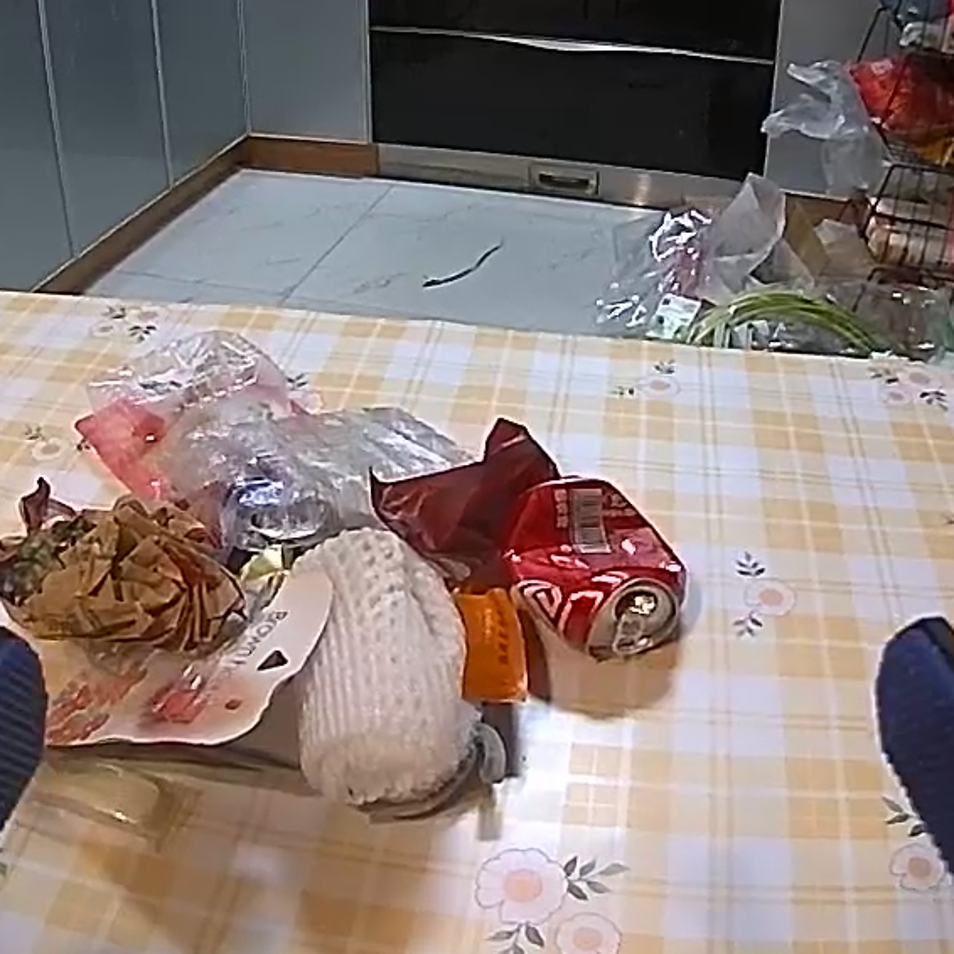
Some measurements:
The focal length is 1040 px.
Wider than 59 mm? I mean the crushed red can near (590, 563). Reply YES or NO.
YES
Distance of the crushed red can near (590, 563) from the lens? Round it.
It's about 52 cm away.
